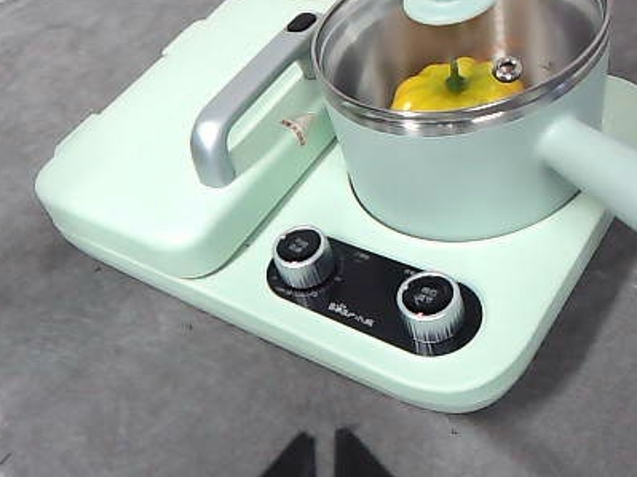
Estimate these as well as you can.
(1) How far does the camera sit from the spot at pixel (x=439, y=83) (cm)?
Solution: about 41.4 cm
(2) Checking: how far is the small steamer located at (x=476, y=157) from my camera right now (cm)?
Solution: about 36.2 cm
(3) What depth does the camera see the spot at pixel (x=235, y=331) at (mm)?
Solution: about 477 mm
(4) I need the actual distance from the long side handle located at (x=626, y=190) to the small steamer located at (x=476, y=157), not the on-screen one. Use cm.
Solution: about 7.2 cm
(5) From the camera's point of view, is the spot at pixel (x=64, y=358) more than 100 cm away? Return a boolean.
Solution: false
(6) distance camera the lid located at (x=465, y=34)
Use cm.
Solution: about 38.8 cm
